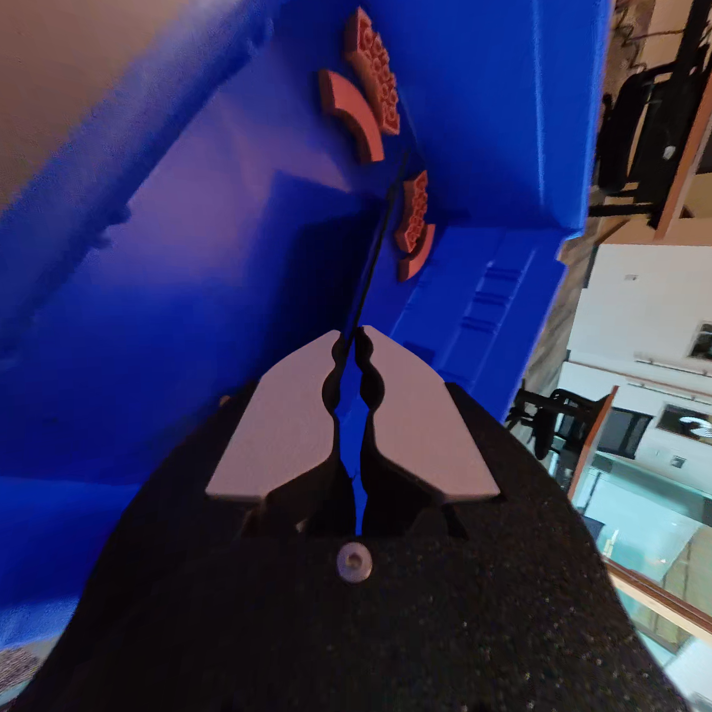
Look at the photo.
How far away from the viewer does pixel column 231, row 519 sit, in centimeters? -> 5.9 centimeters
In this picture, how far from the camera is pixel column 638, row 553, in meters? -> 4.011 meters
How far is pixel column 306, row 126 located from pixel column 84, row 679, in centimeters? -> 19.1 centimeters
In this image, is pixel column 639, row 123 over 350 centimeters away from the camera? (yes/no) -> no
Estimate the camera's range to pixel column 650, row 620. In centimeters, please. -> 392.9 centimeters
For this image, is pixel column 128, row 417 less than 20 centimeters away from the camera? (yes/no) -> yes
